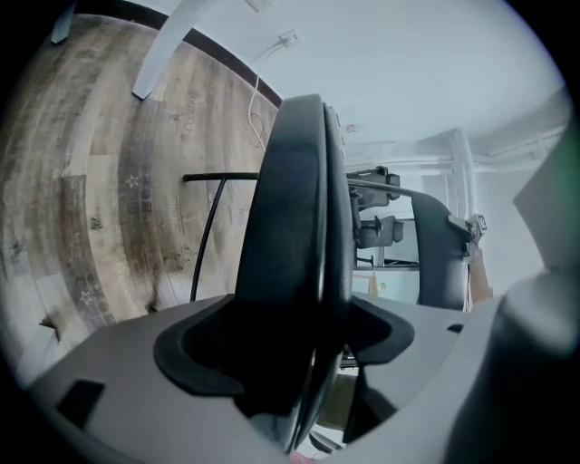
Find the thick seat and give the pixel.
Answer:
(294, 199)

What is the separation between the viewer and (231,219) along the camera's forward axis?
1.907ft

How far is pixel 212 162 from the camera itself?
0.488 m

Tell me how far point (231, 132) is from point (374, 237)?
2141mm

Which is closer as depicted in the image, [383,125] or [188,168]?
[188,168]

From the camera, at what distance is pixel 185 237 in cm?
39.8

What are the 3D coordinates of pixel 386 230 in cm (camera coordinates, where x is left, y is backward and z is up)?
(-144.3, -177.5, -1.3)

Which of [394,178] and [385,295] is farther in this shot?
[385,295]

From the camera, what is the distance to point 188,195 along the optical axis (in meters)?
0.407

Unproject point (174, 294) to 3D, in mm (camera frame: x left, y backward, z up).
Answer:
(376, -342, -214)

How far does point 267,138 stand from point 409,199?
2215 millimetres

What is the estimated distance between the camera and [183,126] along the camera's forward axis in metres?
0.357

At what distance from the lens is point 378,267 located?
2316 mm

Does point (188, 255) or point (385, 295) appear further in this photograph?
point (385, 295)

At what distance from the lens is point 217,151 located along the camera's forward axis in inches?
19.93

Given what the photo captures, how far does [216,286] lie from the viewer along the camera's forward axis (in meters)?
0.489

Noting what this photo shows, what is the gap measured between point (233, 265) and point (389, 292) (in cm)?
310.6

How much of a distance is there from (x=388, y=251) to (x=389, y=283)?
2.123 feet
